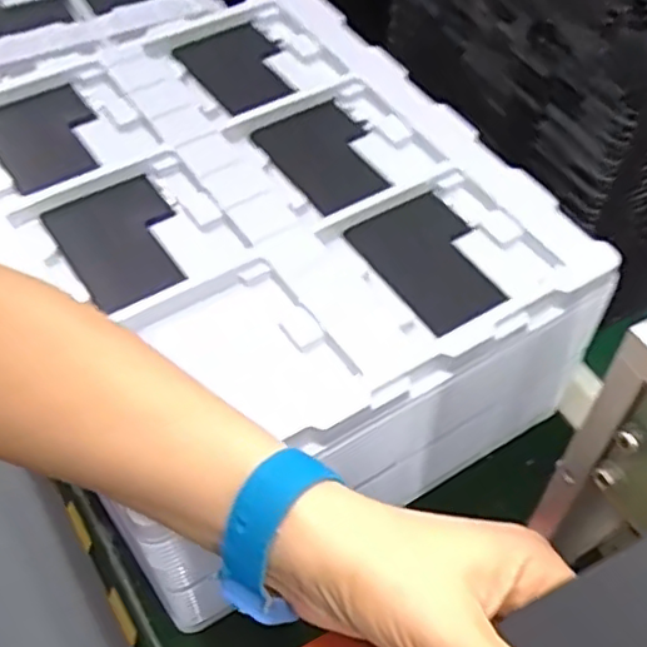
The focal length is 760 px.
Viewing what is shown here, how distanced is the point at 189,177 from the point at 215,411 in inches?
8.24

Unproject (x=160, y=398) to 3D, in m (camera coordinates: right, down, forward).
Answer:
(-0.059, 0.029, 0.284)

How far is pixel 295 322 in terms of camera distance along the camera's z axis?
0.421 metres

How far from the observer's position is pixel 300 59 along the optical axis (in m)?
0.537

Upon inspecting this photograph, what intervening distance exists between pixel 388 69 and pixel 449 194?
111mm

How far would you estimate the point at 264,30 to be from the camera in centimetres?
56.5

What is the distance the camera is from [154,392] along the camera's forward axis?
28.5 cm

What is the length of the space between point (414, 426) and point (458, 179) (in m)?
0.152

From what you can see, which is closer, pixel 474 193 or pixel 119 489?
pixel 119 489

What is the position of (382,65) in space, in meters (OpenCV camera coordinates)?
(0.039, -0.160, 0.518)

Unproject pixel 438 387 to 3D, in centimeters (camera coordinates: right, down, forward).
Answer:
(5.7, 3.2, 37.4)

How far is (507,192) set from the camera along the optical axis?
44.2 centimetres

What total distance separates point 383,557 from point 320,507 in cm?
2.7

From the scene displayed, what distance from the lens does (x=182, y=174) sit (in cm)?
46.0

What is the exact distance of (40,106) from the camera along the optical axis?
1.677 ft

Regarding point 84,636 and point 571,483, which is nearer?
point 571,483

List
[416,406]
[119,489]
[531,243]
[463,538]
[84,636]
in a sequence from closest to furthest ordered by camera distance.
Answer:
[463,538] < [119,489] < [416,406] < [531,243] < [84,636]

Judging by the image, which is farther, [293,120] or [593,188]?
[293,120]

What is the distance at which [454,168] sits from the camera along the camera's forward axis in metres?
0.456

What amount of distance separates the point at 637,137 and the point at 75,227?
311 mm

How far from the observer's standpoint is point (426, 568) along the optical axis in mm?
236

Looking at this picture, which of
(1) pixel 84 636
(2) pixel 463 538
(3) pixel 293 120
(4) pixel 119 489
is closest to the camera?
(2) pixel 463 538

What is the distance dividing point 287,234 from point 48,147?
18.4 centimetres
